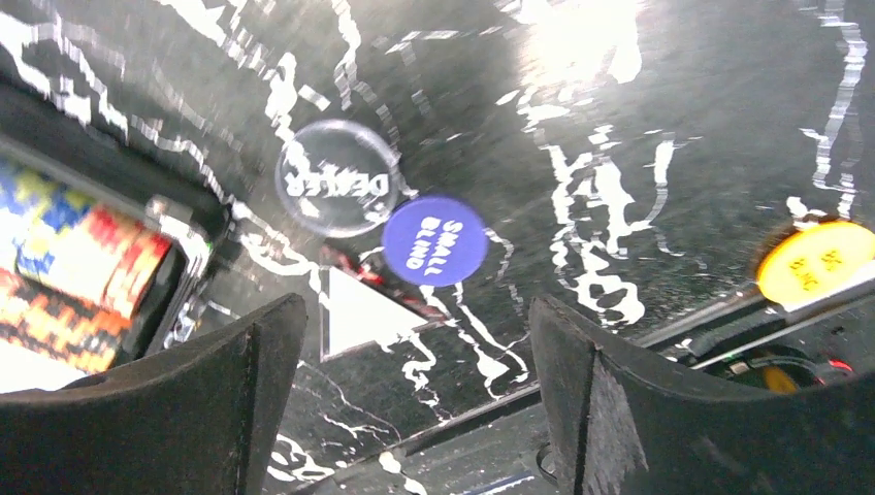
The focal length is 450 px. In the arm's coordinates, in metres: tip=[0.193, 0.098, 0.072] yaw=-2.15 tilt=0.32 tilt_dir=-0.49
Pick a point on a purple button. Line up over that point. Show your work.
Purple button: at (435, 242)
Spot straight below the gripper: (422, 223)
Offset right in the image ≈ 0.006 m
Offset up in the image ≈ -0.011 m
Image right, in the arm's axes = (cos(yaw), sin(yaw)) = (cos(-2.15), sin(-2.15)) = (-0.547, -0.837)
Image up, in the arm's axes = (-sin(yaw), cos(yaw)) = (0.837, -0.547)
Move = offset right * image right + offset up * image up = 0.006 * (-0.547, -0.837) + (-0.011) * (0.837, -0.547) = (-0.012, 0.001) m
Goal = tip + move = (0.193, 0.098) + (-0.012, 0.001) = (0.181, 0.099) m
Distance to move = sqrt((-0.012)^2 + 0.001^2) = 0.012 m
Lined up before moving (within 0.02 m)? 0.012 < 0.02, so yes
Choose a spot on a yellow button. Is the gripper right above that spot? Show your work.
Yellow button: at (821, 255)
Spot straight below the gripper: (422, 223)
Offset right in the image ≈ 0.187 m
Offset up in the image ≈ -0.017 m
Image right, in the arm's axes = (cos(yaw), sin(yaw)) = (cos(-2.15), sin(-2.15)) = (-0.547, -0.837)
Image up, in the arm's axes = (-sin(yaw), cos(yaw)) = (0.837, -0.547)
Move = offset right * image right + offset up * image up = 0.187 * (-0.547, -0.837) + (-0.017) * (0.837, -0.547) = (-0.117, -0.147) m
Goal = tip + move = (0.193, 0.098) + (-0.117, -0.147) = (0.076, -0.049) m
Distance to move = sqrt((-0.117)^2 + (-0.147)^2) = 0.188 m
Lined up (within 0.02 m)? 0.188 >= 0.02, so no
